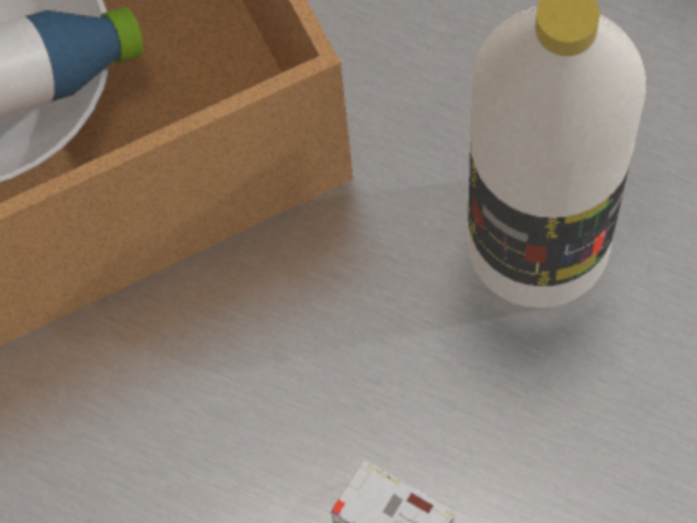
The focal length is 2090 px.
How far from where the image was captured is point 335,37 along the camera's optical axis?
132.3 cm

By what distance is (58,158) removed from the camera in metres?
1.300

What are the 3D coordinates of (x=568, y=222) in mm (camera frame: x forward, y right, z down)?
(1121, 119, -21)

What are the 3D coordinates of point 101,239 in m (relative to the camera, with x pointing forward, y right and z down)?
(1.193, -0.139, -0.013)

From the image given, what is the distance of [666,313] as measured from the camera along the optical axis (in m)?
1.253

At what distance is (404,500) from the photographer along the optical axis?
1175 mm

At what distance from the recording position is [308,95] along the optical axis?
114.9cm

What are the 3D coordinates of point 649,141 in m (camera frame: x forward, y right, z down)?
(1.291, 0.187, -0.075)

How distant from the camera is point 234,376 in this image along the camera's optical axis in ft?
4.106

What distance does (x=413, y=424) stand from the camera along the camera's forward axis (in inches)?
48.69

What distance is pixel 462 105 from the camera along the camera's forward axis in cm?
130.4

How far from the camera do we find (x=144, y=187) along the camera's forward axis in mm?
1158
